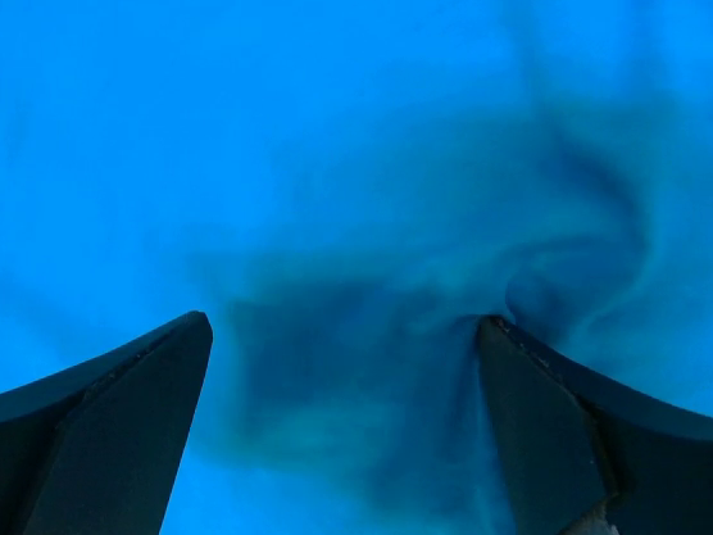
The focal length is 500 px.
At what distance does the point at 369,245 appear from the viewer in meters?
0.143

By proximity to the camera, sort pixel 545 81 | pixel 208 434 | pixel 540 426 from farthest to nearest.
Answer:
pixel 208 434, pixel 545 81, pixel 540 426

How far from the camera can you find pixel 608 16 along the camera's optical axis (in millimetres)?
113

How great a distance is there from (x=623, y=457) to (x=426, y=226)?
8.1cm

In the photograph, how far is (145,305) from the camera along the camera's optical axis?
167mm

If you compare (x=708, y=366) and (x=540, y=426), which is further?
(x=708, y=366)

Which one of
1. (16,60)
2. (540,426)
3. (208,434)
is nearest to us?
(540,426)

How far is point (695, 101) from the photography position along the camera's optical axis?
0.114m

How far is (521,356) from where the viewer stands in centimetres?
11.3

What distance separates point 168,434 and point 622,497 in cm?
9.7

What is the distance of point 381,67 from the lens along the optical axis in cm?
12.8

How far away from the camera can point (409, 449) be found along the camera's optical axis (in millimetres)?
162

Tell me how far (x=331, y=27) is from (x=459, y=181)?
0.051m

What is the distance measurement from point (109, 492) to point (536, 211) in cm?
11.4

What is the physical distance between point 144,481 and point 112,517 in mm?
14

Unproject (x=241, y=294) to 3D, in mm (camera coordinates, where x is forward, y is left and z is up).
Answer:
(157, 36, -8)

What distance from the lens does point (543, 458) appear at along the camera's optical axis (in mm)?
98

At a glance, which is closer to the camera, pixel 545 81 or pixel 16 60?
pixel 545 81

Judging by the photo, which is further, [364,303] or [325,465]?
[325,465]

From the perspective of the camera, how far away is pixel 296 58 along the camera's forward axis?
0.432 ft

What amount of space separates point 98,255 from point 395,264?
98 millimetres

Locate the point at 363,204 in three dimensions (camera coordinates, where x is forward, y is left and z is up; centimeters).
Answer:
(14.0, -0.2, 1.7)

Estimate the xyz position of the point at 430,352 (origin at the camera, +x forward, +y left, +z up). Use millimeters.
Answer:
(149, -22, -25)
